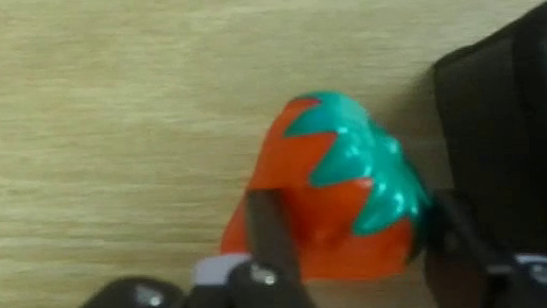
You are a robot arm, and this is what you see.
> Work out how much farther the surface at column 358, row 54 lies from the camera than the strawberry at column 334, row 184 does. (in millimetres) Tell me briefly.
Just about 60 millimetres.
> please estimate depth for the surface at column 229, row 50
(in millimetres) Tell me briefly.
Approximately 224 millimetres.
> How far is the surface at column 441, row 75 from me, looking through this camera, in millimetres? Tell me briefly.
Estimated at 220 millimetres.
